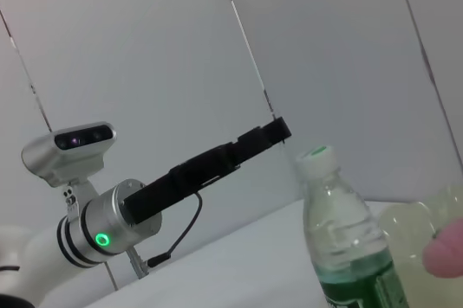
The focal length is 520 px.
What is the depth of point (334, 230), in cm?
39.5
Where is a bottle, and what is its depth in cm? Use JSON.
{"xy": [345, 237], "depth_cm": 39.1}
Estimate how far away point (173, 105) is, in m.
0.97
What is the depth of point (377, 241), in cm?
39.2
